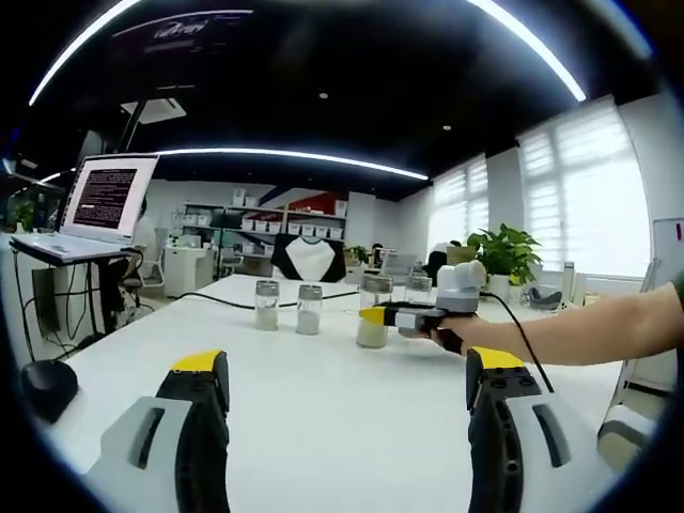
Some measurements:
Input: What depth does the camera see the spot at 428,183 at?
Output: 438.5 centimetres.
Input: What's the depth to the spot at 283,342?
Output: 33.9 centimetres.
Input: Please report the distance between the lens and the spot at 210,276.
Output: 352.5 centimetres.
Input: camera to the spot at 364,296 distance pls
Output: 36.6 centimetres.
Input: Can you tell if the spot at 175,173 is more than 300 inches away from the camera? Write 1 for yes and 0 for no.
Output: 0
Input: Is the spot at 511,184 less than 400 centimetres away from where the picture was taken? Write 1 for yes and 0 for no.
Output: 1
